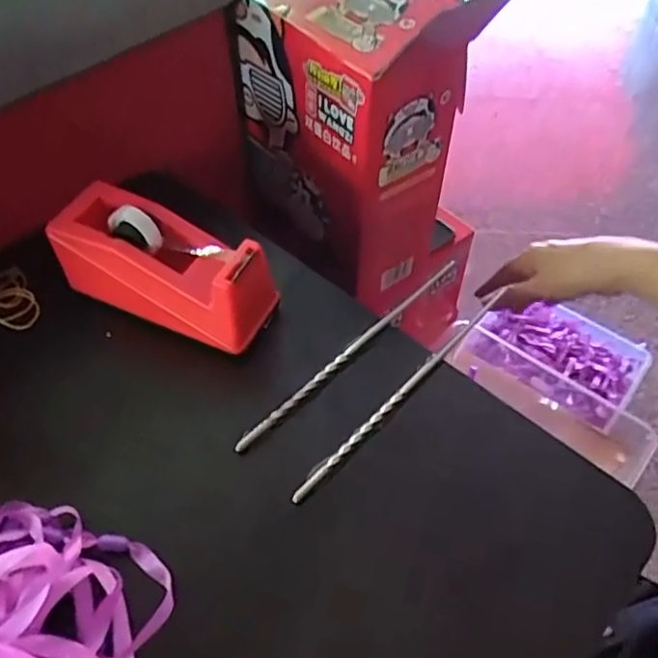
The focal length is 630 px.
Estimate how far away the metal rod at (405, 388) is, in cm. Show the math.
Endpoints: (291, 501), (507, 288)
Real size ~ 20.0 cm
Size in pixels = sqrt((507 - 291)**2 + (501 - 288)**2) = 303 px
Distance from the camera = focal length * real size / size in pixels = 630 * 20.0 / 303 = 41.6 cm
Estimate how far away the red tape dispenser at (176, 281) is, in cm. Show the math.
Endpoints: (49, 220), (274, 309)
Real size ~ 16.9 cm
Size in pixels = sqrt((274 - 49)**2 + (309 - 220)**2) = 242 px
Distance from the camera = focal length * real size / size in pixels = 630 * 16.9 / 242 = 44.0 cm
